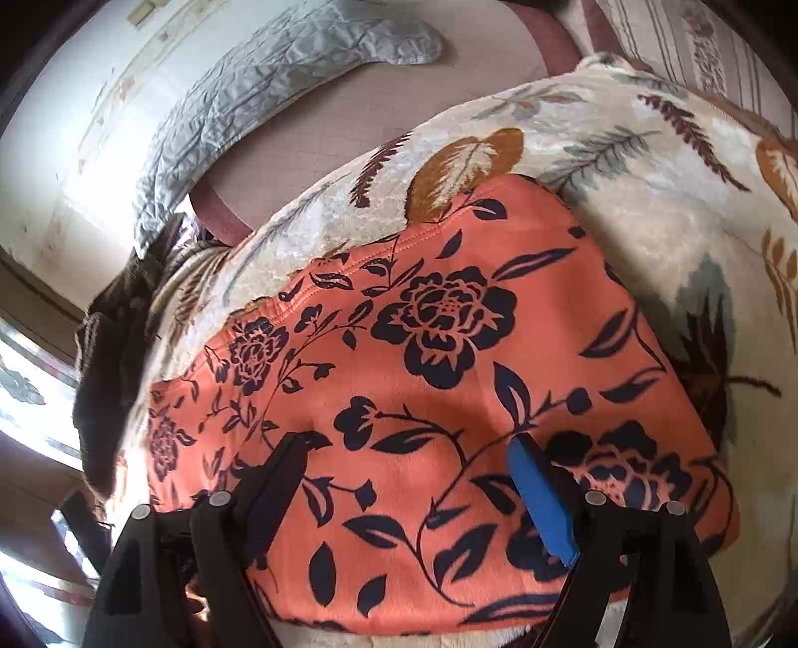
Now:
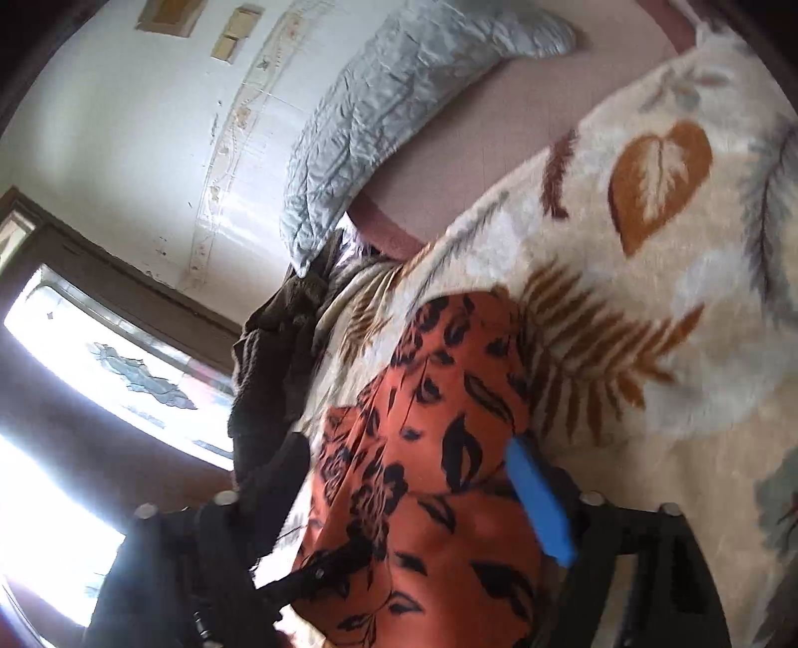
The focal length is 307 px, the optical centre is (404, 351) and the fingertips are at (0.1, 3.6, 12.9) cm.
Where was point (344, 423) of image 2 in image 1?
[165, 397]
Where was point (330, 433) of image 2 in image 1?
[154, 408]
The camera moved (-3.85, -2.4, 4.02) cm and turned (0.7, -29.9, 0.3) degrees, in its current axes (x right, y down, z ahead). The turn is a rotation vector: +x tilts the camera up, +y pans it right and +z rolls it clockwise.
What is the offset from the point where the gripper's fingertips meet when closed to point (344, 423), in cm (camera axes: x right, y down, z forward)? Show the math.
Match in image 1: (165, 397)
Lens distortion: too large to triangulate
Depth by eye: about 35.0 cm
Right of the camera: about -7.1 cm
Down from the camera: about 8.5 cm
From the fingertips = (right, down, depth) - fingertips = (-7.1, 8.5, 35.0) - (0.1, 3.6, 12.9) = (-7.2, 4.9, 22.1) cm
Would closing now pinch that exact spot? no
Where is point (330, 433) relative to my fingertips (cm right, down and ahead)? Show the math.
Match in image 1: (154, 408)
Lens distortion: too large to triangulate
Depth by eye: about 35.3 cm
Right of the camera: about -8.9 cm
Down from the camera: about 9.9 cm
From the fingertips = (right, down, depth) - fingertips = (-8.9, 9.9, 35.3) - (0.1, 3.6, 12.9) = (-9.0, 6.3, 22.4) cm
Would closing now pinch that exact spot? no
